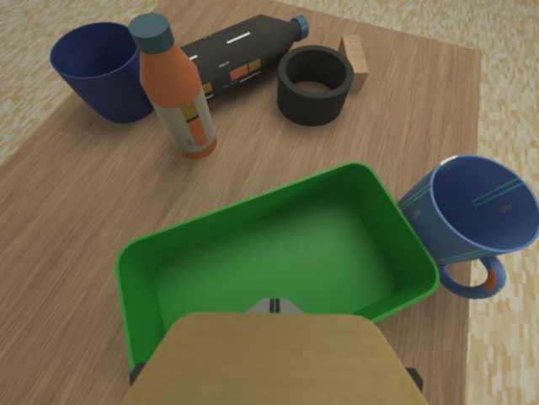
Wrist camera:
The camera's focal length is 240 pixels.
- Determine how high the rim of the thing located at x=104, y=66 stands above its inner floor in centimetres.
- 7.1 cm.
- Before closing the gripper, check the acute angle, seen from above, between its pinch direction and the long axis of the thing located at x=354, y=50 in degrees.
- 88°.
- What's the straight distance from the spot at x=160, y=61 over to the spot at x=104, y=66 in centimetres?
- 20.3 cm.
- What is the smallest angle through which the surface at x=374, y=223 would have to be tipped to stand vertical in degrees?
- 0°.
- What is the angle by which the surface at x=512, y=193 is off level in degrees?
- 90°.
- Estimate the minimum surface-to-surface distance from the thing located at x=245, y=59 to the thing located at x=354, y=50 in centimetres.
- 5.0 cm.
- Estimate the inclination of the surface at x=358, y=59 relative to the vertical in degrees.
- 90°.
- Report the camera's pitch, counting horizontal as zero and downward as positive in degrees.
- 66°.
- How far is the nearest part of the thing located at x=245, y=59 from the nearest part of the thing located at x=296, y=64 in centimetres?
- 1.3 cm.
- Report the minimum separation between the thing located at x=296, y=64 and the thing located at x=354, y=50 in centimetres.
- 0.8 cm.
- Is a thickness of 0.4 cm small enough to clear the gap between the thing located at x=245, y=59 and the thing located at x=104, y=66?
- Yes.
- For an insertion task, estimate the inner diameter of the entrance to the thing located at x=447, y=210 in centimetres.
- 7.7 cm.
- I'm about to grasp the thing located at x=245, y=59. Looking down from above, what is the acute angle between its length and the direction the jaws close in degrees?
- 37°.
